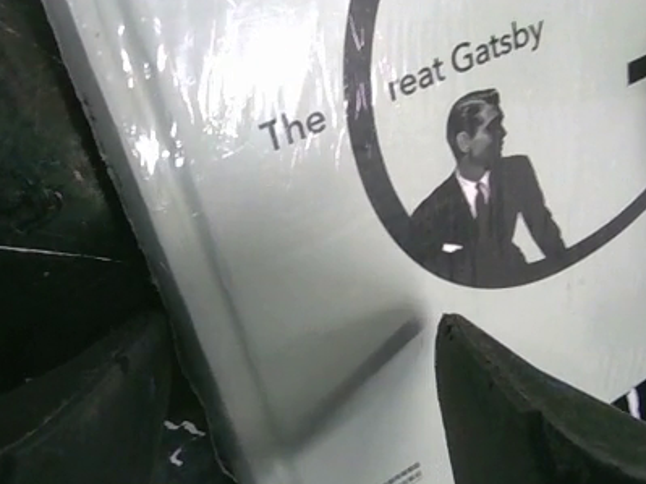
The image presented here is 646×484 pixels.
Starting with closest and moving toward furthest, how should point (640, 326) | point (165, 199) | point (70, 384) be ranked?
point (70, 384) < point (165, 199) < point (640, 326)

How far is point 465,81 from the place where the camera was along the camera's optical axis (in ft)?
0.467

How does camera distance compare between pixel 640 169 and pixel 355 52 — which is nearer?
pixel 355 52

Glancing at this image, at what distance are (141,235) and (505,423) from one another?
0.234ft

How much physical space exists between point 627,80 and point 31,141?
0.132m

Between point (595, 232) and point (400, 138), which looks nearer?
point (400, 138)

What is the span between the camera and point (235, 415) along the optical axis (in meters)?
0.142

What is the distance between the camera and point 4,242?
129mm

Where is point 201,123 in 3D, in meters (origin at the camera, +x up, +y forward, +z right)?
(0.020, 0.119, -0.021)

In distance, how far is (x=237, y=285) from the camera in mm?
132

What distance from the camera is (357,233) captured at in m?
0.142

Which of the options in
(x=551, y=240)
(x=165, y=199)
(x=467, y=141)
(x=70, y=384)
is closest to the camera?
(x=70, y=384)

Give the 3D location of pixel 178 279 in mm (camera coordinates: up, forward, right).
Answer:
(-7, 127, -26)

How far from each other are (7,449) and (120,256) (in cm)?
7.0

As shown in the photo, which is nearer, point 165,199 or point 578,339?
point 165,199

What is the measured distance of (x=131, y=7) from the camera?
108mm

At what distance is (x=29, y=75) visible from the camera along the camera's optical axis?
122mm

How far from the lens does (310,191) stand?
0.133 meters

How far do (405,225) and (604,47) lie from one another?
6.2 centimetres

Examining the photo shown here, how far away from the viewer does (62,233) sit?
0.134 metres

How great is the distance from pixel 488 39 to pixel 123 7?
0.239ft

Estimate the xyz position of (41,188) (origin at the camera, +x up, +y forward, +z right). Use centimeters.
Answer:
(1.0, 12.9, -5.3)

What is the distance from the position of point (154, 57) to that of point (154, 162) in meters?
0.017
